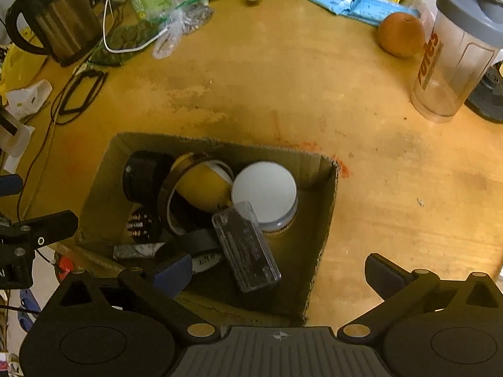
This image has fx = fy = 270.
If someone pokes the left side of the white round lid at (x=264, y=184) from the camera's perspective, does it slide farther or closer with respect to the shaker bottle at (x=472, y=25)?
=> closer
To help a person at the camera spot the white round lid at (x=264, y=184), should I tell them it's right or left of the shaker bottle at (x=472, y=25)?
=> left
